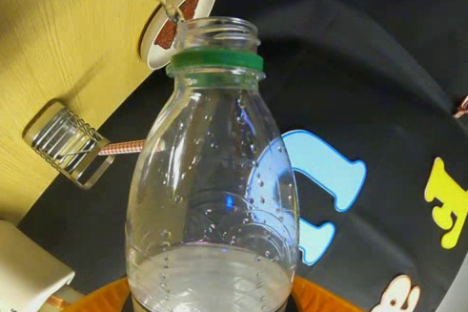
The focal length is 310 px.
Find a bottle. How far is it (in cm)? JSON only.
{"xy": [210, 228], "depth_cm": 9.0}
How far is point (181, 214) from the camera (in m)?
0.091
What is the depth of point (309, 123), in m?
0.828
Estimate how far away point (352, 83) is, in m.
0.917
